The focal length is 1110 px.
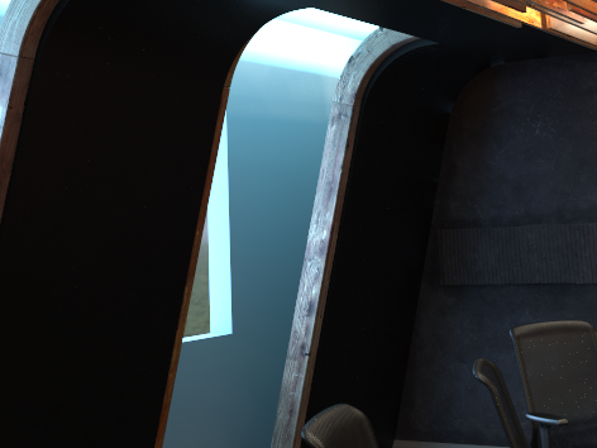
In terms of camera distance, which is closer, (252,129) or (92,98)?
(92,98)

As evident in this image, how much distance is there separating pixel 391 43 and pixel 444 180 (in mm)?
1932

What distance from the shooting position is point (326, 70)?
10.2m

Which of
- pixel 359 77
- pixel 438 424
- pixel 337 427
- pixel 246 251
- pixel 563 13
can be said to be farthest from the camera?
pixel 438 424

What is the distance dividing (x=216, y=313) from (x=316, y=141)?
1933mm

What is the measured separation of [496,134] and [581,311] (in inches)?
59.5

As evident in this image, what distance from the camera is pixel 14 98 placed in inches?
210

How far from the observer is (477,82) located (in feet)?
30.6

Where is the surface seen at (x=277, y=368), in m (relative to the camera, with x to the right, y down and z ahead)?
(-0.16, 1.10, 9.29)

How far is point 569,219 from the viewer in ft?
29.4

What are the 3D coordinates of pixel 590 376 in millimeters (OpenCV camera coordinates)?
(1611, 813, 6500)

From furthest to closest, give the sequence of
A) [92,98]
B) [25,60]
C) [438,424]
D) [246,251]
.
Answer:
[438,424]
[246,251]
[92,98]
[25,60]

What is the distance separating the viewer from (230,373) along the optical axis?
874 cm

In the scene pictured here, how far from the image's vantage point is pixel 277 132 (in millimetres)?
9406

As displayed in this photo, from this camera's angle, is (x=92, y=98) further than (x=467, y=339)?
No

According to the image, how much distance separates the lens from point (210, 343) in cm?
854

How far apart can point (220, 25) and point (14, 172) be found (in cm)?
150

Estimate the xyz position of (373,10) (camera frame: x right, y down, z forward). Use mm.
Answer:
(448, -1239, 6497)

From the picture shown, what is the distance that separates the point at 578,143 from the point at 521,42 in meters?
1.27

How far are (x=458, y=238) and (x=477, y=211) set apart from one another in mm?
272

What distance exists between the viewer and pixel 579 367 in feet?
21.2

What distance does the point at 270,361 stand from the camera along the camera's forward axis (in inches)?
362

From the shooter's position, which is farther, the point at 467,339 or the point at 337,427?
the point at 467,339
